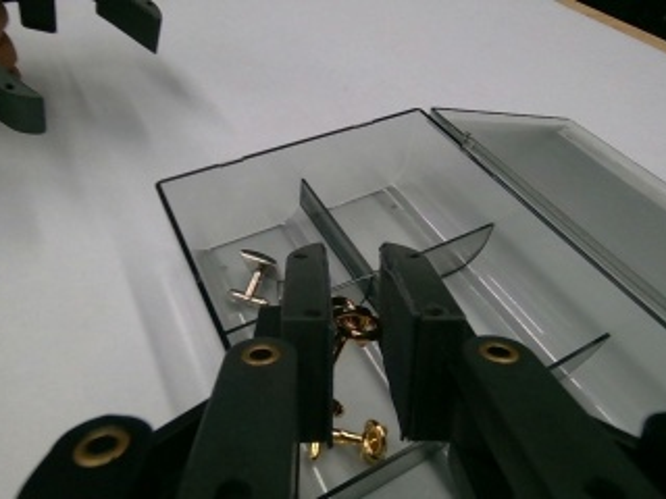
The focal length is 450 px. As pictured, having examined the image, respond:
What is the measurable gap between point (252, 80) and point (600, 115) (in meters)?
0.23

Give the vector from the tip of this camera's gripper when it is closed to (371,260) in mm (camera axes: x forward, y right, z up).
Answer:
(93, 13, 1)

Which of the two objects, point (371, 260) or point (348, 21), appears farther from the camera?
point (348, 21)

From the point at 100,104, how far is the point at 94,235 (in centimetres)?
11.3

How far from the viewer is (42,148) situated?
9.70 inches

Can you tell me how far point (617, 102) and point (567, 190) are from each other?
112 mm

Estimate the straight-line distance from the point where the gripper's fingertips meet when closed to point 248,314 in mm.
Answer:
83

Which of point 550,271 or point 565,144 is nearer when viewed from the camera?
point 550,271

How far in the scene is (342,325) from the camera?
93mm

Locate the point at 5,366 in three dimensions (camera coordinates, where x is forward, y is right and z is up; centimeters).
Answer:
(16.4, -12.3, -4.4)

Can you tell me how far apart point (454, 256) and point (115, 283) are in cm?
14.5

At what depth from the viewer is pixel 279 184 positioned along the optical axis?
0.644 feet

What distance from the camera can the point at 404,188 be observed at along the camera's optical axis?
0.23m

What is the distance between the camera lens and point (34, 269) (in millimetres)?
193

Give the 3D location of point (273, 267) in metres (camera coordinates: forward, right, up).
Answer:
(0.186, -0.025, -0.007)

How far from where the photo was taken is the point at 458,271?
203 mm

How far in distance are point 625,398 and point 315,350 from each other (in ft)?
0.47

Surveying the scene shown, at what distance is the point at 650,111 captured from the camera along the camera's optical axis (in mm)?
305

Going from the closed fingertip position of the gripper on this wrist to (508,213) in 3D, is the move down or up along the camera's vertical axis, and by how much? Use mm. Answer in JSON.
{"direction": "up", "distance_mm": 21}

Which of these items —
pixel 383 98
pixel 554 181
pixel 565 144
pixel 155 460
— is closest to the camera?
pixel 155 460

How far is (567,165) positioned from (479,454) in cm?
23.9

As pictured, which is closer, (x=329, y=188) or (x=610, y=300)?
(x=610, y=300)

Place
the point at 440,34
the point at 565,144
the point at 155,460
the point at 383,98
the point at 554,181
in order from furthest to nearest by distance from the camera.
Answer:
the point at 440,34, the point at 383,98, the point at 565,144, the point at 554,181, the point at 155,460

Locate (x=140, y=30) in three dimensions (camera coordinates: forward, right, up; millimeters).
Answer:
(242, -105, 120)

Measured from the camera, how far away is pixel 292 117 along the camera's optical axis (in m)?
0.28

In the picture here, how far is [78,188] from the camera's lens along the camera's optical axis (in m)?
0.23

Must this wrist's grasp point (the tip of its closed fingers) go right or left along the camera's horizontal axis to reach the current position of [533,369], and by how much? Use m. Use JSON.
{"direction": "right", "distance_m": 0.023}
